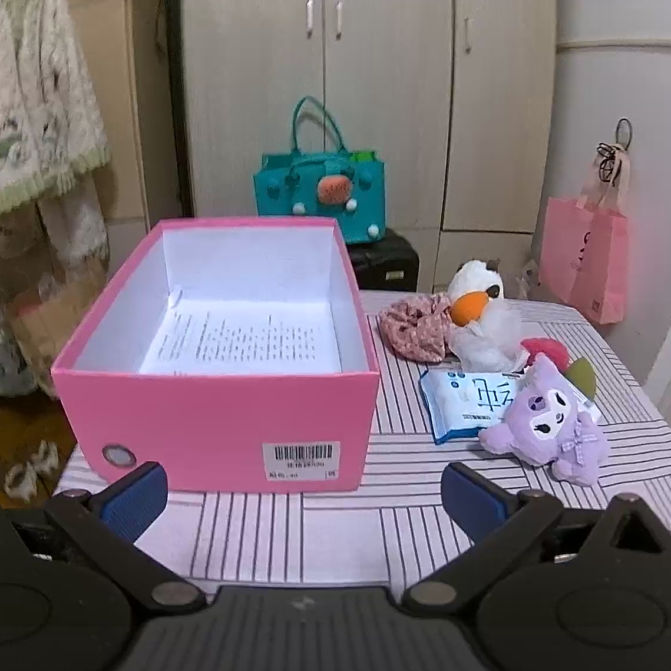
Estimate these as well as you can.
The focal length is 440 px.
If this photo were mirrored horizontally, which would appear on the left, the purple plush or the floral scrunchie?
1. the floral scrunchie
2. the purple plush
2. the purple plush
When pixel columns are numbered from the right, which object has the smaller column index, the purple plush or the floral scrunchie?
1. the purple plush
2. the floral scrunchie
1. the purple plush
